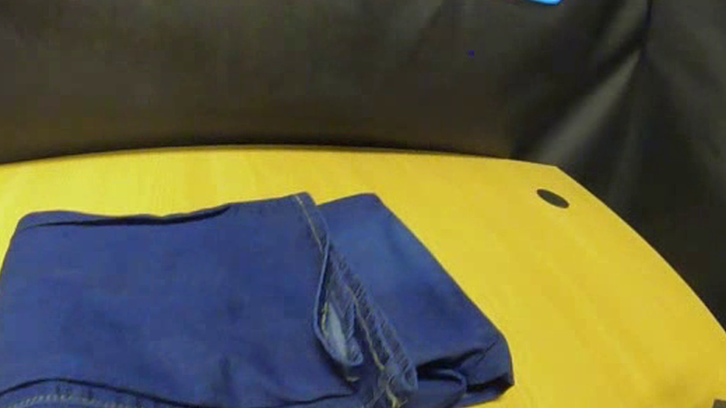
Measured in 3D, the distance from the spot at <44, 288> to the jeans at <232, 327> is 5.0 inches.
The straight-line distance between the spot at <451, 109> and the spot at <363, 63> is 6.0 inches.
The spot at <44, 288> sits 8.7 inches from the camera.
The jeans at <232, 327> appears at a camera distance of 9.7 inches.
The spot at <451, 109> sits 24.5 inches from the camera.
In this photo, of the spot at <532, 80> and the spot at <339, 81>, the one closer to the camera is the spot at <339, 81>.
